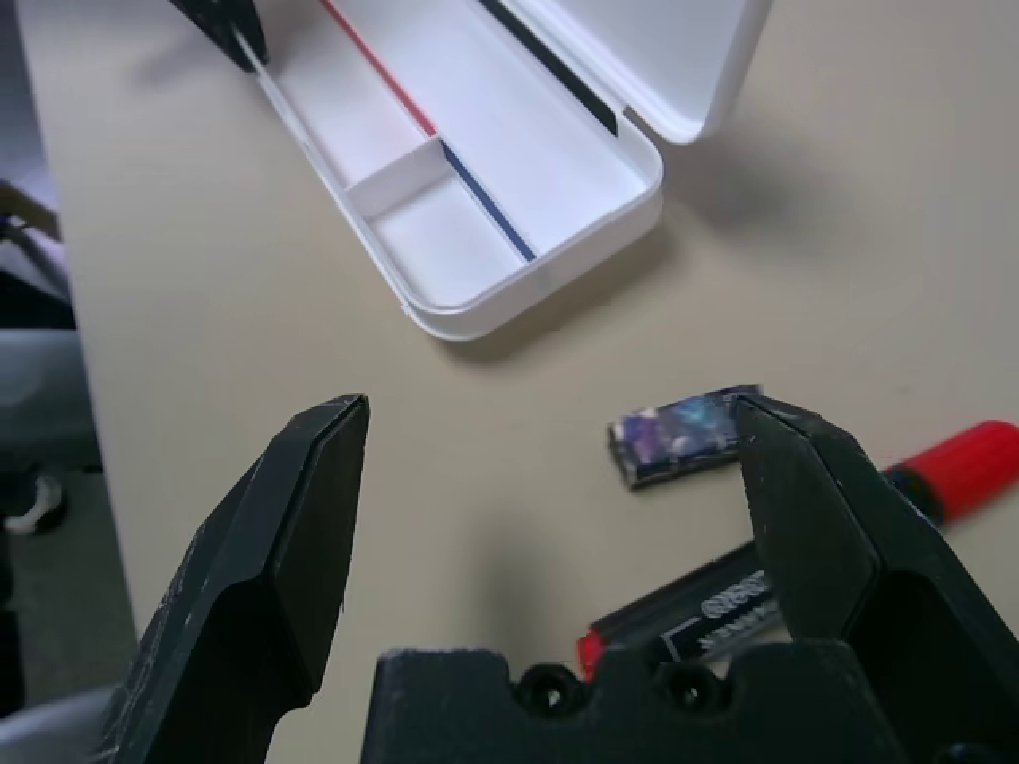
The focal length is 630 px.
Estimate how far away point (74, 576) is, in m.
1.008
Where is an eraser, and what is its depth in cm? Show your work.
Position in the image: (688, 433)
Endpoints: (679, 400), (700, 470)
Span in the image = √((700 - 679)² + (470 - 400)²) = 73 px
True span ≈ 1.9 cm
Distance from the camera = focal length × true span / span in the image = 630 × 1.9 / 73 = 16.4 cm
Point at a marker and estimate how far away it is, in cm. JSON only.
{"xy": [957, 467], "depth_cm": 14.5}
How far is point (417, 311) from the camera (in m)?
0.175
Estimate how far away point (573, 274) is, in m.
0.185
